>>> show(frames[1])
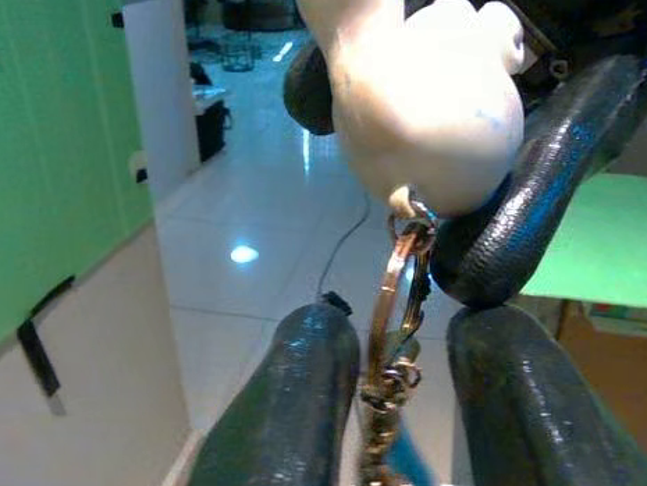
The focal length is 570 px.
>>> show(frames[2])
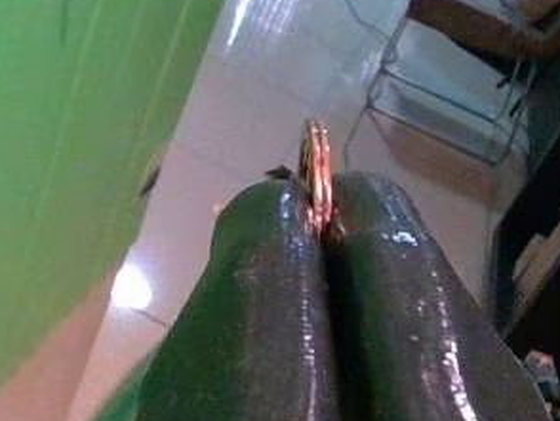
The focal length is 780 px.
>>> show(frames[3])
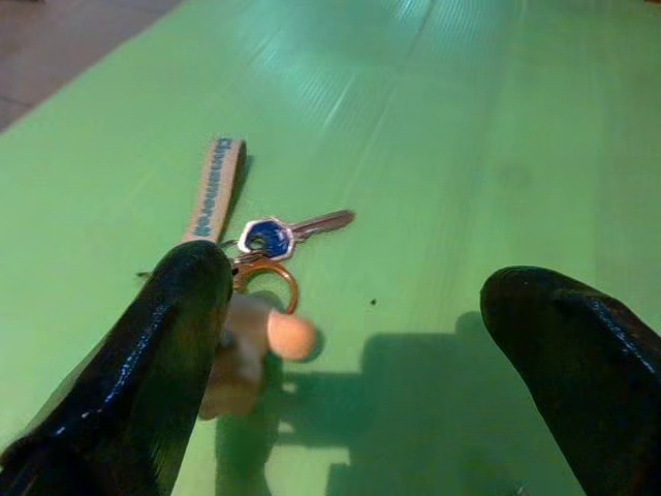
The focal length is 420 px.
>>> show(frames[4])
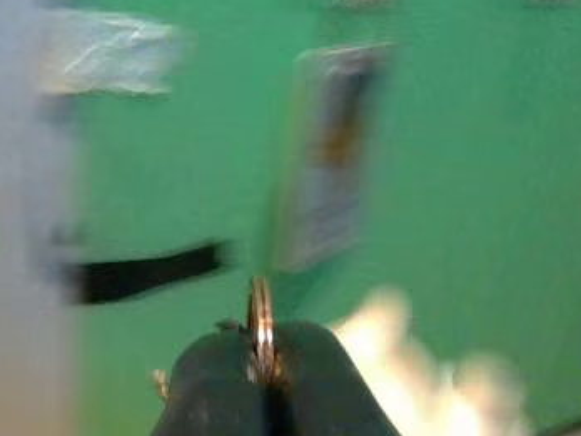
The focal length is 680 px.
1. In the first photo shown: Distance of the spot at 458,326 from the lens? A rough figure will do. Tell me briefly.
The spot at 458,326 is at a depth of 0.09 metres.
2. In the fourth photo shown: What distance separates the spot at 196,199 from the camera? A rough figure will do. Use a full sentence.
Along the camera's viewing axis, the spot at 196,199 is 0.28 metres out.
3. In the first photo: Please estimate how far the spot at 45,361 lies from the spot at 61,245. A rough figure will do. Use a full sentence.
The 3D distance between the spot at 45,361 and the spot at 61,245 comes to 0.13 metres.
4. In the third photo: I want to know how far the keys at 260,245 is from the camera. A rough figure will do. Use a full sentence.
The camera's distance to the keys at 260,245 comes out to 0.16 metres.
